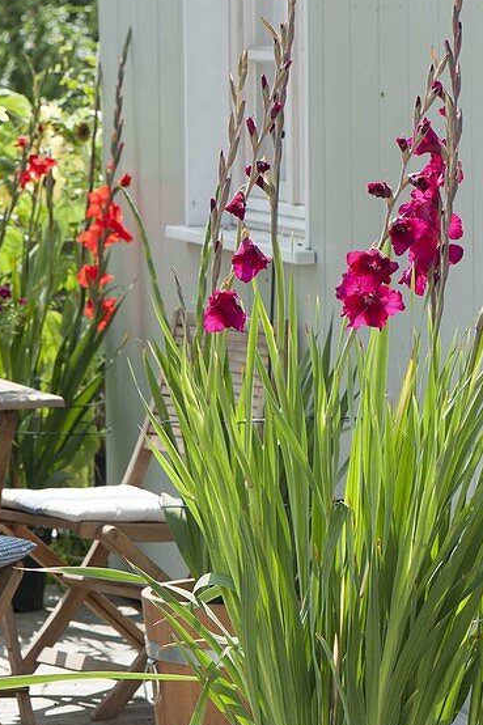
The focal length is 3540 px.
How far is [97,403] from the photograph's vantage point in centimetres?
1290

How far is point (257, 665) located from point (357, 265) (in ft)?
2.12

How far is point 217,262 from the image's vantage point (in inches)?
227

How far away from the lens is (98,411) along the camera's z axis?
13.6 meters

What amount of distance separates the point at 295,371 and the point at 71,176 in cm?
912

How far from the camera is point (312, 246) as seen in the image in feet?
34.3

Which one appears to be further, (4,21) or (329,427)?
(4,21)

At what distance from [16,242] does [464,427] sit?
8.74m

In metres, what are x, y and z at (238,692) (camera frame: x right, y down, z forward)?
(0.00, 0.51, 5.45)

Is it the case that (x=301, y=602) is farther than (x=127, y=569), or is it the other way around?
(x=127, y=569)

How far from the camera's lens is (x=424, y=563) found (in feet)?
16.7

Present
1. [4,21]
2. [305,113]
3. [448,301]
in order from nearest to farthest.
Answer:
[448,301], [305,113], [4,21]

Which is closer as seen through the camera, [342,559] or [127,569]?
[342,559]

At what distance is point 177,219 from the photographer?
12782 mm

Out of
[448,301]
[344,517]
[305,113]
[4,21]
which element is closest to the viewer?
[344,517]

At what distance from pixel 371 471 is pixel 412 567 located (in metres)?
0.16

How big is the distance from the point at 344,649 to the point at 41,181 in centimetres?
886

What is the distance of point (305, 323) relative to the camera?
10.3 metres

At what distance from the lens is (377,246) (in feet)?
16.7

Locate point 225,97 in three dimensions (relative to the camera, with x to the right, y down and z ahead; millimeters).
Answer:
(-54, -914, 12255)

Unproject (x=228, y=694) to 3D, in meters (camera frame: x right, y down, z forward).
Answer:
(-0.02, 0.52, 5.55)

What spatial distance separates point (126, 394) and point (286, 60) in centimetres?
830

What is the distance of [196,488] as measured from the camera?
5.34 m
